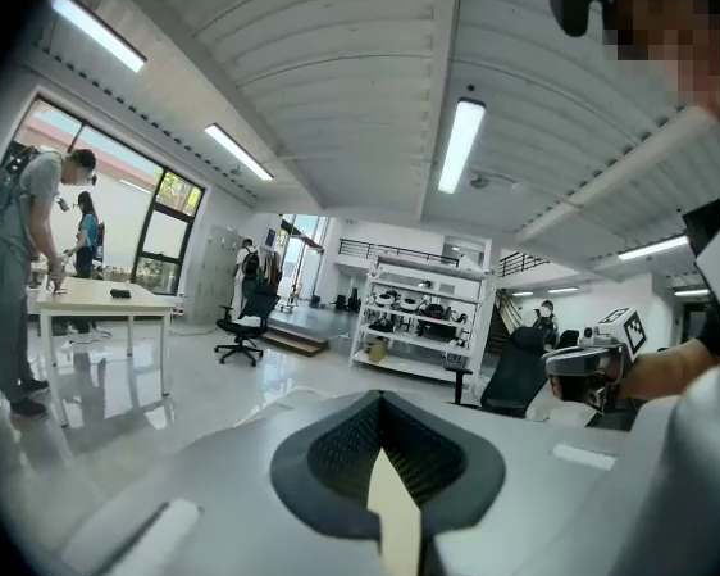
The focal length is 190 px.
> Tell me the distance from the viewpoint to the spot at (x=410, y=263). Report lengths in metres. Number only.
3.10
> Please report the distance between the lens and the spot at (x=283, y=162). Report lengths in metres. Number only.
2.36
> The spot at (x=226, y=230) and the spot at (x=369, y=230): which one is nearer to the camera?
spot at (x=226, y=230)
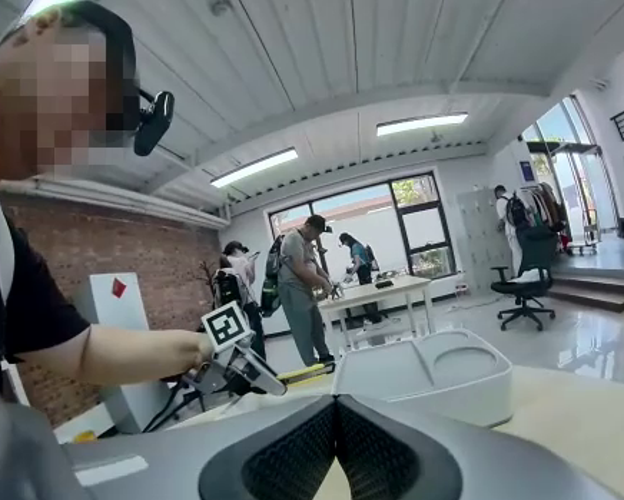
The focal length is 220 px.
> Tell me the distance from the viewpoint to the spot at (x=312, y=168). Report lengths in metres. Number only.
3.85
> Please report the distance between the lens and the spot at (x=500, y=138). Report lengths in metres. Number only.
2.95
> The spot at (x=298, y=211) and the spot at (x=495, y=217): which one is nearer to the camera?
spot at (x=495, y=217)
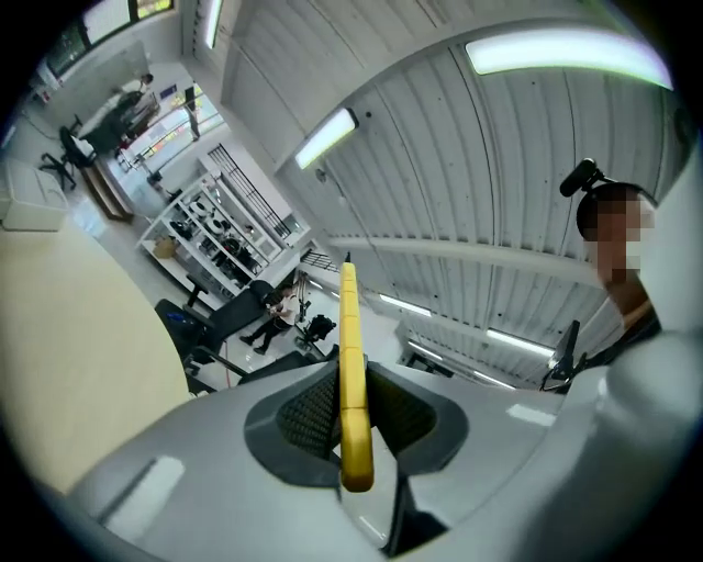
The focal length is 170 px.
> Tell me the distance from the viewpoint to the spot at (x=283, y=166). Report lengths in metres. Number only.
2.70
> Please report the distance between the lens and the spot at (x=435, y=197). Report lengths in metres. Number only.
1.57
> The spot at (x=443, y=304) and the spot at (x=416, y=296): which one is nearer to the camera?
spot at (x=443, y=304)
